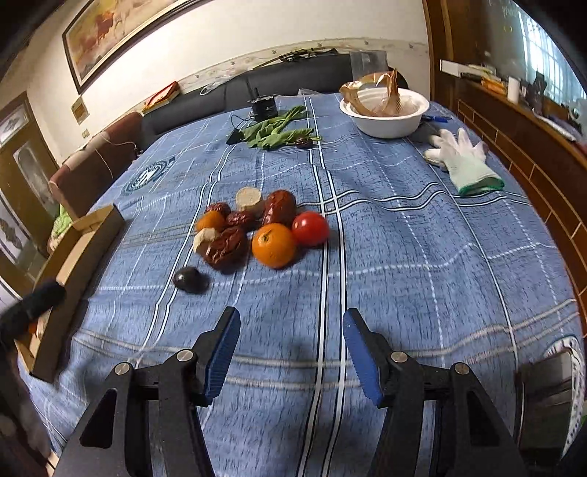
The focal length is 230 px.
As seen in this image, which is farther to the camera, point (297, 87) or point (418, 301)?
point (297, 87)

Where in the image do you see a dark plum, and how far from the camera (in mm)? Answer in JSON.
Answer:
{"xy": [188, 280], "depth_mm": 180}

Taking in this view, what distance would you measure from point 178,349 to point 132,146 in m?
1.867

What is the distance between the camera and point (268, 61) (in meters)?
1.030

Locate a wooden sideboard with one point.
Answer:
[532,139]

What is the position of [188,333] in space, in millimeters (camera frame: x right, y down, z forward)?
(-82, 65, 160)

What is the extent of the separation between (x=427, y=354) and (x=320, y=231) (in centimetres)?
12.2

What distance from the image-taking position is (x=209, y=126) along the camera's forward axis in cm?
54.5

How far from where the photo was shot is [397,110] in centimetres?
25.9

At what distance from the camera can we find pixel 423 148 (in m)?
0.259

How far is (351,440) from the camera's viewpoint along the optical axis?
0.092 m

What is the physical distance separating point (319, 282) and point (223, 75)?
4.935 ft

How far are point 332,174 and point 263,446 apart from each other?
253 mm

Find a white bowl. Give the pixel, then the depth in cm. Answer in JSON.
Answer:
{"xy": [385, 110], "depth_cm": 26.5}

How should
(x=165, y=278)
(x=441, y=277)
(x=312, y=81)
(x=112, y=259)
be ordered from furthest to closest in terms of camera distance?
(x=312, y=81), (x=112, y=259), (x=165, y=278), (x=441, y=277)

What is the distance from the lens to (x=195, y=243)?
0.195 metres

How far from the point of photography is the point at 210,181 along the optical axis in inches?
11.96

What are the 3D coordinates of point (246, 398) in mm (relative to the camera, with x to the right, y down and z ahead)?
(-28, 94, 121)

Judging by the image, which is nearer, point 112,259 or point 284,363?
point 284,363

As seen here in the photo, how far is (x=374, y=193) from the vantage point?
0.222 metres

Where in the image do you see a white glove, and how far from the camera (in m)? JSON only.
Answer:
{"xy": [464, 161], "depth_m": 0.194}

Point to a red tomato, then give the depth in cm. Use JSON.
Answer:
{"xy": [310, 228], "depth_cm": 17.6}
